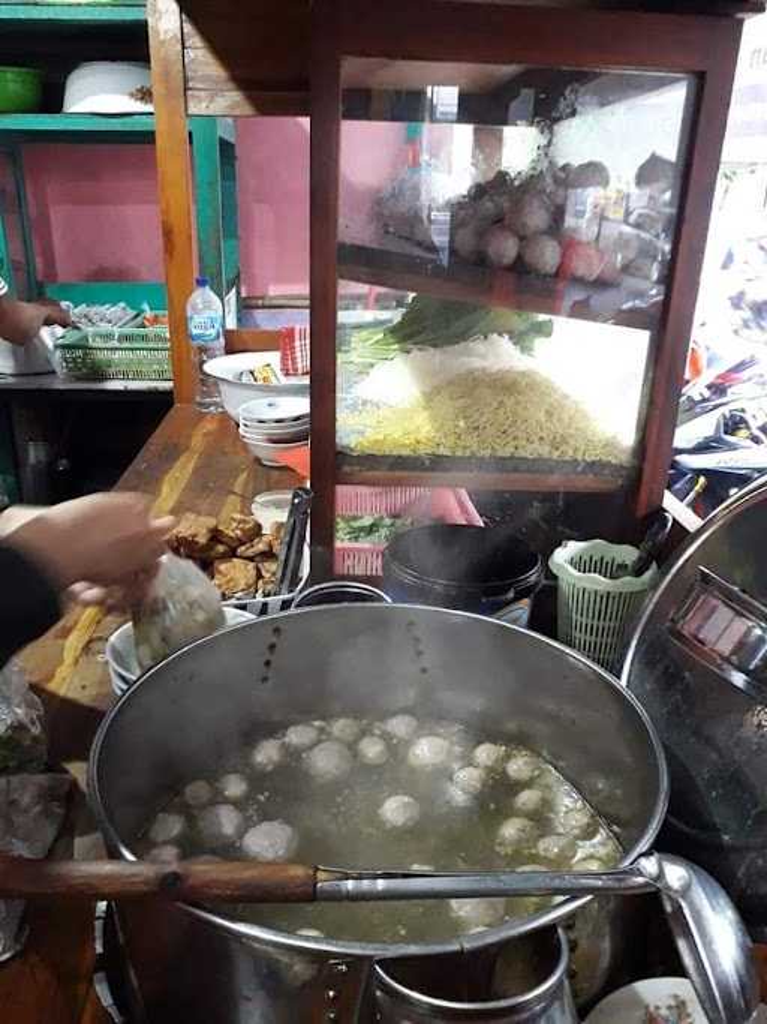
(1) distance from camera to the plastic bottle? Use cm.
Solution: 212.0
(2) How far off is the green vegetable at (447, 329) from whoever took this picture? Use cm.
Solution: 128.1
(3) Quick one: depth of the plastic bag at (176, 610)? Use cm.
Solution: 109.5
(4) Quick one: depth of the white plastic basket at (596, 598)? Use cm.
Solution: 119.0
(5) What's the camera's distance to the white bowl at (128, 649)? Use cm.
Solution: 115.0
